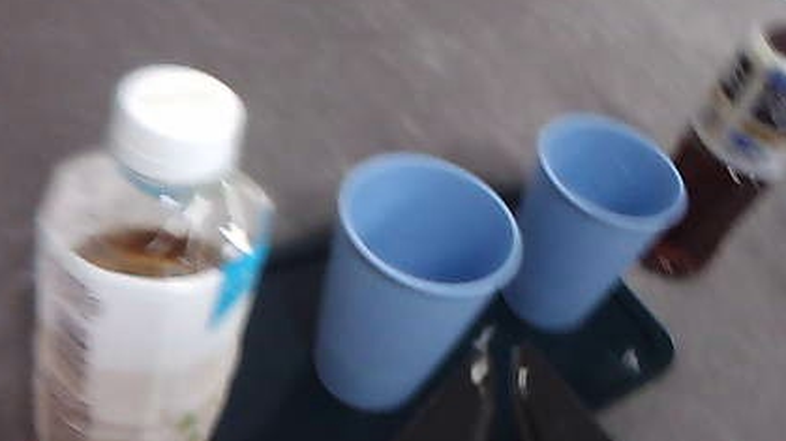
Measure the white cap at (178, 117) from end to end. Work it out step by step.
True size ≈ 3.3 cm
Edges: (167, 182), (187, 68)
Apparent size = √((187 − 167)² + (182 − 68)²) = 116 px
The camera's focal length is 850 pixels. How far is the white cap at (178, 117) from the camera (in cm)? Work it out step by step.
Depth = focal length × true size ÷ apparent size = 850 × 3.3 ÷ 116 = 24.2 cm
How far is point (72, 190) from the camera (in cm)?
23.9
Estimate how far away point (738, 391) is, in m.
0.531
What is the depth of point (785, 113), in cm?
48.3
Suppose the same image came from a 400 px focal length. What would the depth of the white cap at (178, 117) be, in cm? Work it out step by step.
Depth = focal length × true size ÷ apparent size = 400 × 3.3 ÷ 116 = 11.4 cm
